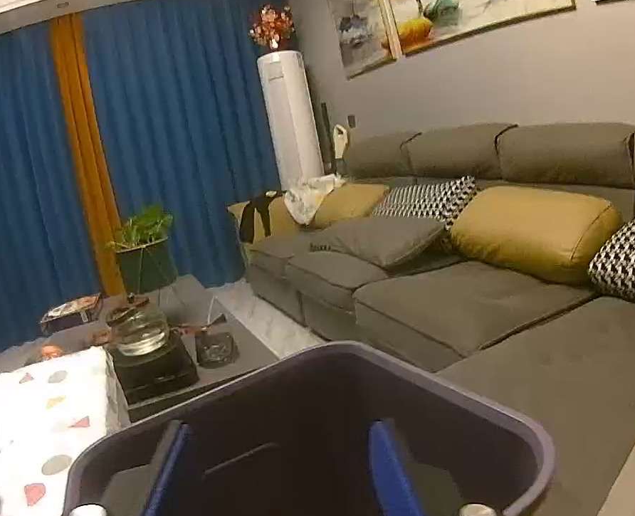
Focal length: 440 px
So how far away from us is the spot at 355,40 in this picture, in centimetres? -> 275.6 centimetres
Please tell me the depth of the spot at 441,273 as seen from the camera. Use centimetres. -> 151.2 centimetres
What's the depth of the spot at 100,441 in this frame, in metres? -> 0.271 metres
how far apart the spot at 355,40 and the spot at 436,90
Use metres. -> 0.838 metres
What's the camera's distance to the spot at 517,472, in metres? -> 0.171 metres
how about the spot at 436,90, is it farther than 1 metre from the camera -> yes
